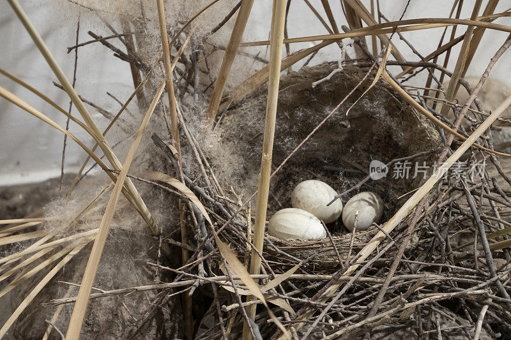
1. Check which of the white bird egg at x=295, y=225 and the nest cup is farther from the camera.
nest cup
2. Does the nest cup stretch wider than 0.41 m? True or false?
False.
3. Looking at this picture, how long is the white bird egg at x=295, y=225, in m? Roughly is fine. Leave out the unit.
0.05
